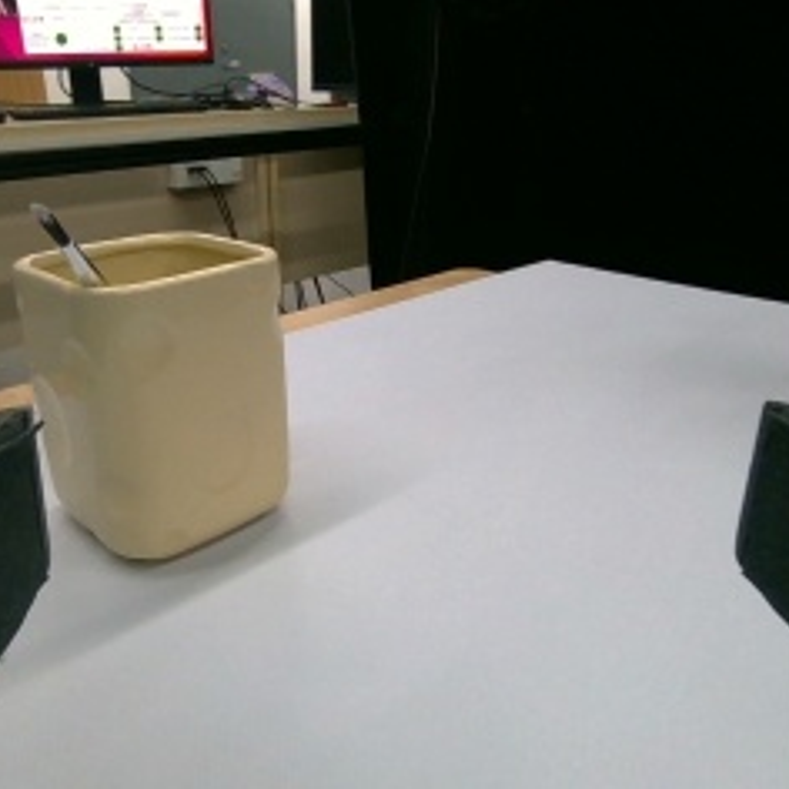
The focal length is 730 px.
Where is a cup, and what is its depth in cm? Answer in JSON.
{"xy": [158, 396], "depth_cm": 24.6}
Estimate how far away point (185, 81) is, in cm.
247.9
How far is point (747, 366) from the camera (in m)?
0.444
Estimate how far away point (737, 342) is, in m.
0.487
